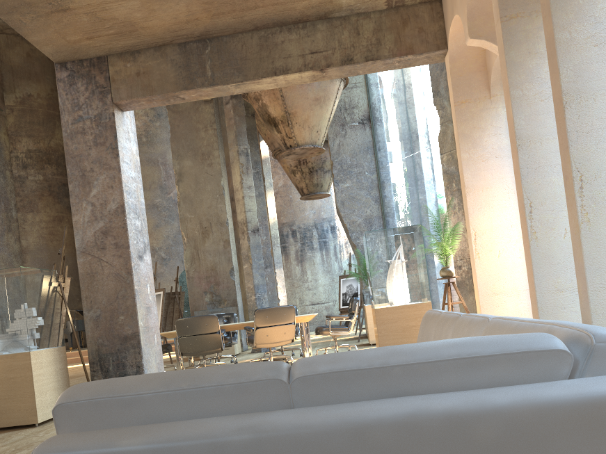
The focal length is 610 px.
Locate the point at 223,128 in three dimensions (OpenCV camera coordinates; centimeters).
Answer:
(-279, -341, 2192)

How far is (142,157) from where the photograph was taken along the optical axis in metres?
20.9

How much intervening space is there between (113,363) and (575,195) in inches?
195

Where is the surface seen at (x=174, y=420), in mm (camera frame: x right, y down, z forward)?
(-273, 409, 1255)

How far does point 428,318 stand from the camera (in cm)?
341

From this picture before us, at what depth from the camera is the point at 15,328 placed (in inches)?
991

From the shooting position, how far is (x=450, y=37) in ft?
21.7

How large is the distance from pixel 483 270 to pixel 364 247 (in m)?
6.27

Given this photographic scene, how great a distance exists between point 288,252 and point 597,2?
54.6ft

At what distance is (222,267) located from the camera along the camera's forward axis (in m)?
13.6

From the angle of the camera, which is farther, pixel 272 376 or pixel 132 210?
pixel 132 210

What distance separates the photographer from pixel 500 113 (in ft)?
21.7

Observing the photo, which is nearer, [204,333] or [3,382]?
[3,382]

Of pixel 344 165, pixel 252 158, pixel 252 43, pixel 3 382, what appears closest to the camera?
pixel 3 382

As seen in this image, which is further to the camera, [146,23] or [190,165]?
[190,165]

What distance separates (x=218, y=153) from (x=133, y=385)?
12.9 m

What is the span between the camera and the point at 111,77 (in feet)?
22.7

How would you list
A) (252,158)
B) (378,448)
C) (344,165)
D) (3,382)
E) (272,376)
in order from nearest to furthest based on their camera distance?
(378,448) → (272,376) → (3,382) → (344,165) → (252,158)

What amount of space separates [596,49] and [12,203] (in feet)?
68.1

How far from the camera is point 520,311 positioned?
636 centimetres

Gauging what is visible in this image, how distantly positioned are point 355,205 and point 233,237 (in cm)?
301

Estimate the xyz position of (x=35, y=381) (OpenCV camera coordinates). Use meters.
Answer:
(-2.57, 1.47, 5.68)

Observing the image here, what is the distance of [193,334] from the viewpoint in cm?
861
